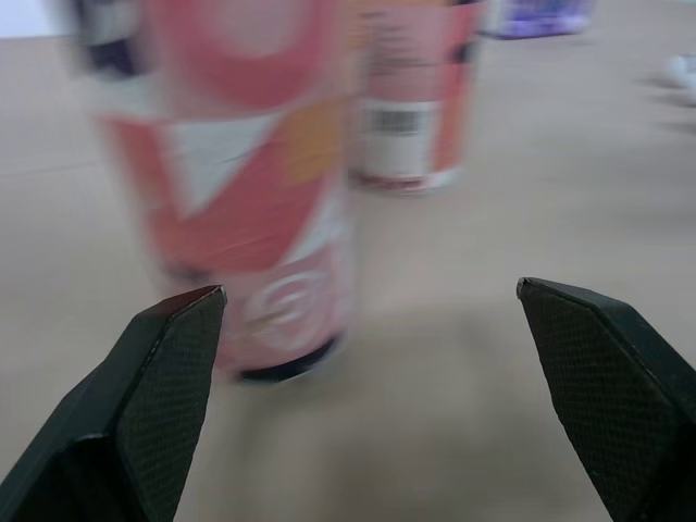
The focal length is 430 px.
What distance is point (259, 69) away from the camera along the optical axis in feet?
0.282

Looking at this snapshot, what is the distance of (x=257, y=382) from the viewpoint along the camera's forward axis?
0.140 m

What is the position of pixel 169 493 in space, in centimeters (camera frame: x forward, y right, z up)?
(6.8, -2.9, -3.7)

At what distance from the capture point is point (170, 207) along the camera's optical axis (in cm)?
10.1

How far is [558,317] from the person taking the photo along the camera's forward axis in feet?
0.284

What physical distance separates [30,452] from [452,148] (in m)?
0.233

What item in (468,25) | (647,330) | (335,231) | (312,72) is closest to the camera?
(647,330)

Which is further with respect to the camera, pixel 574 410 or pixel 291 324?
pixel 291 324

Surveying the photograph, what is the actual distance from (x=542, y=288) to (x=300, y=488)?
0.077 metres

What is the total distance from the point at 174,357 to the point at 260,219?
43 millimetres

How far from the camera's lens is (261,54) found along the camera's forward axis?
0.087m

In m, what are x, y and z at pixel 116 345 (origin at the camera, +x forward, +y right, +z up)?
(0.068, -0.037, -0.013)

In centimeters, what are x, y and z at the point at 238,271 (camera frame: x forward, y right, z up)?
(11.2, -2.9, -0.3)

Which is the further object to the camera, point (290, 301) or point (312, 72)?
point (290, 301)

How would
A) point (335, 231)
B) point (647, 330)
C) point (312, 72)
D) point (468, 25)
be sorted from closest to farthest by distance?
point (647, 330), point (312, 72), point (335, 231), point (468, 25)

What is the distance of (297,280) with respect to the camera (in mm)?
122

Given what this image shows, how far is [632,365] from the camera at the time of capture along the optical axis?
65mm

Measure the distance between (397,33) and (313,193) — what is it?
13.7 centimetres

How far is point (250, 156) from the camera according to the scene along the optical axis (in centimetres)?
9.4

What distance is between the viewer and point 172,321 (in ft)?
0.242

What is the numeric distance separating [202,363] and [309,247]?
0.043 meters

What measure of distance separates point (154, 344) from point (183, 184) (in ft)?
0.139

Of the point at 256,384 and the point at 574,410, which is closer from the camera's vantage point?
the point at 574,410
